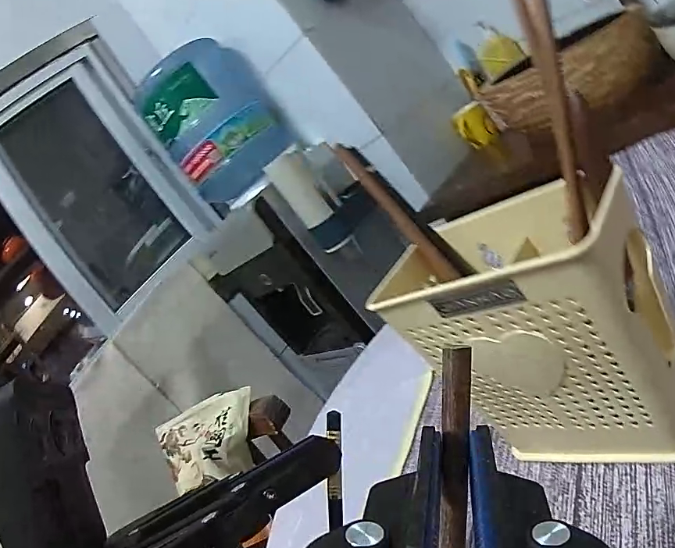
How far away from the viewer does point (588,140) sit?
7.4 in

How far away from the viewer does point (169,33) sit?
48.3 in

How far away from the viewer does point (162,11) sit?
46.4 in

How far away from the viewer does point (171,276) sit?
48.3 in

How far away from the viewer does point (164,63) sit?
39.2 in

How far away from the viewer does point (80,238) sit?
45.8 in

